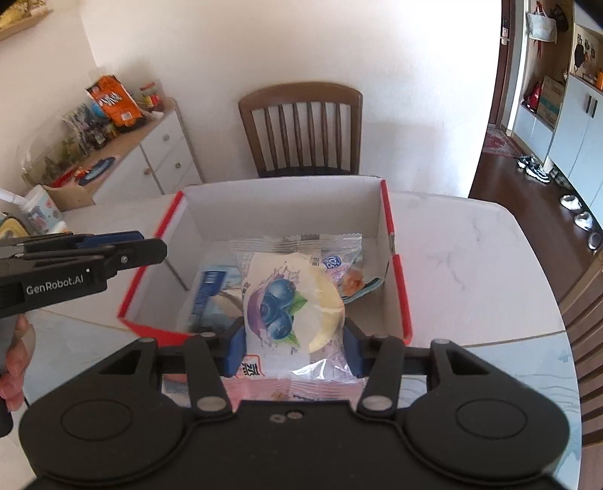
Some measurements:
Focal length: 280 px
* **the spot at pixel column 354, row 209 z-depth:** 37.2 cm.
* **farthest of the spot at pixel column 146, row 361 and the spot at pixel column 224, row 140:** The spot at pixel column 224, row 140.
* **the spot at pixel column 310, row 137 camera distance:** 105.2 cm.
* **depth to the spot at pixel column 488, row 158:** 187.8 cm.
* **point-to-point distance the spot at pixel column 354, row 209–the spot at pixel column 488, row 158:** 231.5 cm.
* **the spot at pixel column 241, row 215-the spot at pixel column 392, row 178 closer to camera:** The spot at pixel column 241, row 215.
